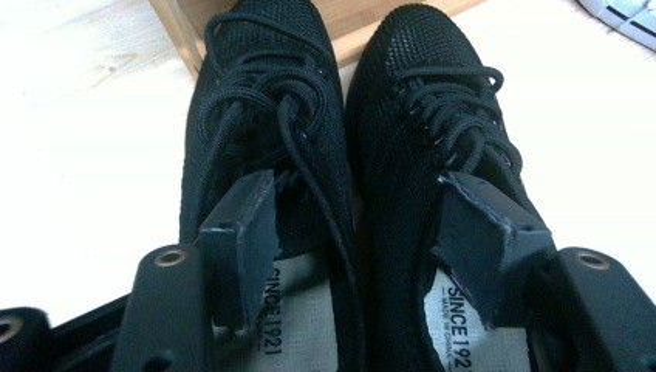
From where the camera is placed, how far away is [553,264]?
0.069m

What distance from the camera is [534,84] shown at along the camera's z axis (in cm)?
26.8

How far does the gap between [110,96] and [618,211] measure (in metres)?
0.373

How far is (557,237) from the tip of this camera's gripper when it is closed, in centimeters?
17.6

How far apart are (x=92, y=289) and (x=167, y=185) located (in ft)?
0.248

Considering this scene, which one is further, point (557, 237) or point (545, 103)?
point (545, 103)

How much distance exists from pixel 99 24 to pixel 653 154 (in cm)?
44.9

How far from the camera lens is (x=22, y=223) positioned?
213 mm

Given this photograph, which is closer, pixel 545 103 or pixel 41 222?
pixel 41 222

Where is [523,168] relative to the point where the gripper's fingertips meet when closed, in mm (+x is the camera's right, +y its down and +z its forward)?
(129, -20, 124)

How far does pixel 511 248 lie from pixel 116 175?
24.2cm

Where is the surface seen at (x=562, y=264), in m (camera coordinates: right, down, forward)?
(0.047, 0.016, 0.067)

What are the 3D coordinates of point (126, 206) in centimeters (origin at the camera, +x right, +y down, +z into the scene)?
(-13.3, 1.3, 22.0)

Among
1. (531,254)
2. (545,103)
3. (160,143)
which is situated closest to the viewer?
(531,254)

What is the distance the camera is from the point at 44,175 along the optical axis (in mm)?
227

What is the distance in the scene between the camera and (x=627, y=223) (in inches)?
8.75

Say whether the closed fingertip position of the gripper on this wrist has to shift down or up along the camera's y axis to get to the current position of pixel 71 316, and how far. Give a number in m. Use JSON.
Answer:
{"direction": "down", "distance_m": 0.068}

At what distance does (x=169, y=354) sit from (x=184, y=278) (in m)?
0.017

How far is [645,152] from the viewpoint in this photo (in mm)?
244

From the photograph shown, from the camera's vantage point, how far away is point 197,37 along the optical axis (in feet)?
0.882

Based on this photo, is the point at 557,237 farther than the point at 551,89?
No

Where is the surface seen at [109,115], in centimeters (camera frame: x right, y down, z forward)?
(-16.3, -5.3, 24.7)

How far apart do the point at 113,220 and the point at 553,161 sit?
0.304m

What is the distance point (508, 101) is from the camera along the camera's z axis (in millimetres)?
260

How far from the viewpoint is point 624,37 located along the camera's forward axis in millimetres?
291

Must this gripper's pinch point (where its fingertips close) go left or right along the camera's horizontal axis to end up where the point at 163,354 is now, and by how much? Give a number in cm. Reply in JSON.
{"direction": "left", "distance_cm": 3.4}

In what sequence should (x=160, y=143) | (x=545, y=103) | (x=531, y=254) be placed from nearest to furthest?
(x=531, y=254) → (x=160, y=143) → (x=545, y=103)
